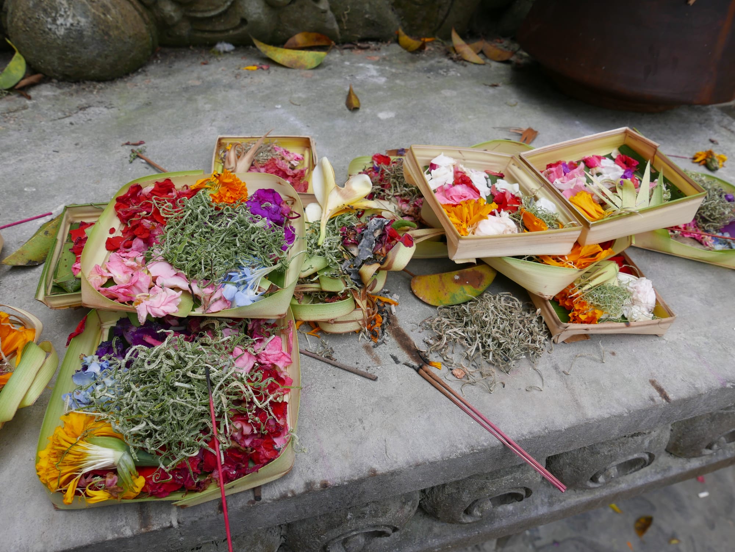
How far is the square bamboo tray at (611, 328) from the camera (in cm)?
42.9
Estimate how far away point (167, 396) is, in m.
0.340
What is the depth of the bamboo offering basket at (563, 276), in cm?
41.7
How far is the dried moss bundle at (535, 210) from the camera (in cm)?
44.4
